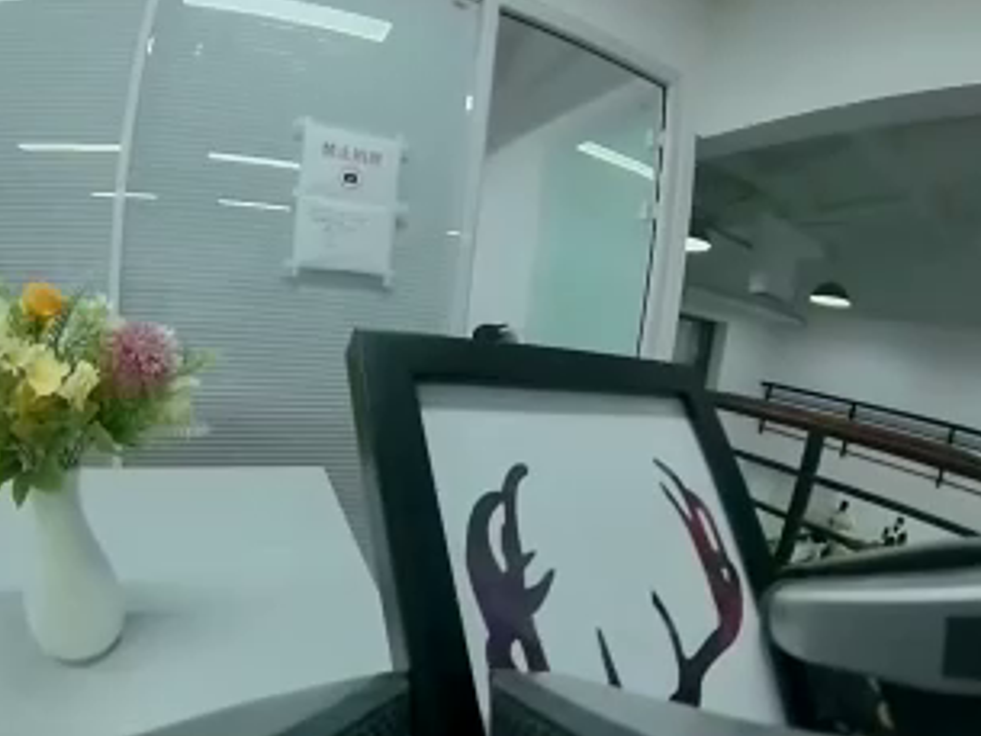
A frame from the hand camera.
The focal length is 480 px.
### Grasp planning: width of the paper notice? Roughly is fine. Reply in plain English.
Looks like 0.3 m.

